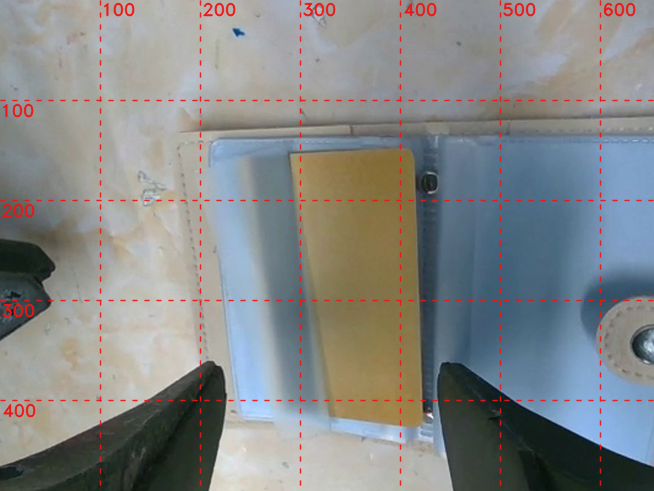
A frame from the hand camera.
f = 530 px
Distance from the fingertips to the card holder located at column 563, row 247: 7.1 cm.
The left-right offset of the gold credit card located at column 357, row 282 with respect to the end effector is 0.7 cm to the right.
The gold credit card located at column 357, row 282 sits 15.9 cm from the camera.
